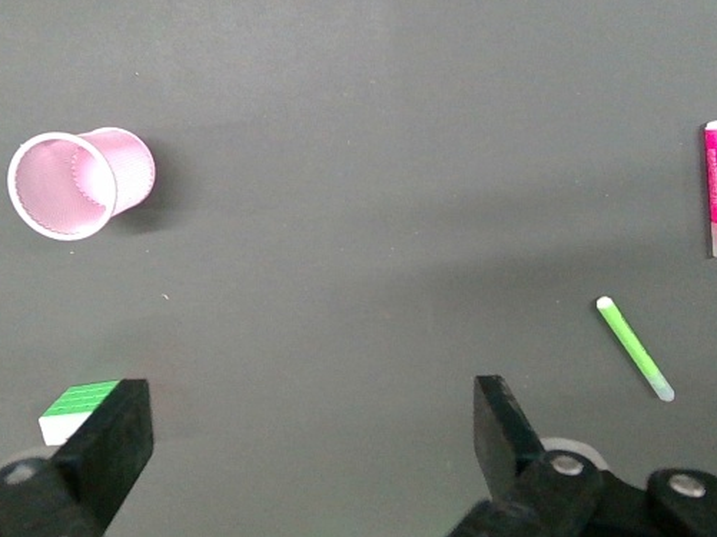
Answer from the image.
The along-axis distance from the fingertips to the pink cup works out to 13.4 inches.
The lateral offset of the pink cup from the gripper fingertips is 9.6 inches to the left.
